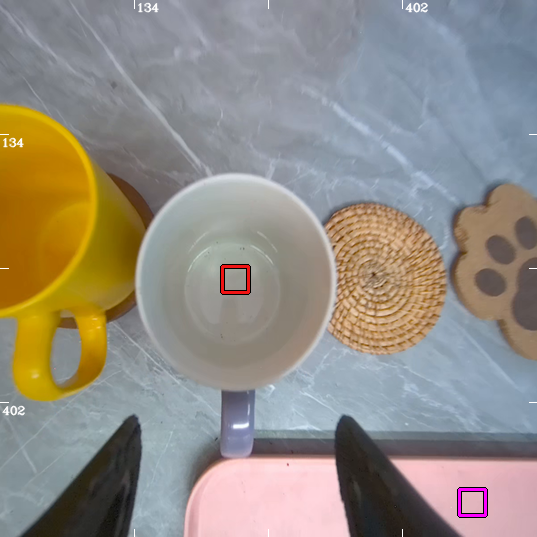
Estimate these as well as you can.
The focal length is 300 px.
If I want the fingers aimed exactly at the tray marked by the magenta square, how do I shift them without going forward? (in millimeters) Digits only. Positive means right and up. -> 163, -144
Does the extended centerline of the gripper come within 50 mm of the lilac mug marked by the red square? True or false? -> true
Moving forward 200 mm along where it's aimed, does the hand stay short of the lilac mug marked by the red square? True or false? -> false
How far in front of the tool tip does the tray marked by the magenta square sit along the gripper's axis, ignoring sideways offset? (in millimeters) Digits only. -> 54
